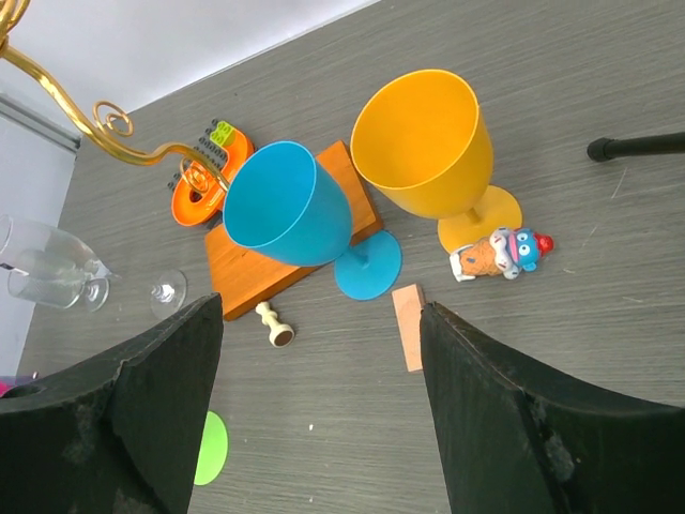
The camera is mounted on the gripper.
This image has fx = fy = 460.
Query: Is the surface at [97, 32] less than 40 cm from the camera?
A) Yes
B) No
Result: B
Query: Is the surface at [351, 379] less than 100 cm from the camera?
A) Yes
B) No
Result: A
Query: Is the surface at [560, 323] less than 46 cm from the camera?
A) No
B) Yes
Result: B
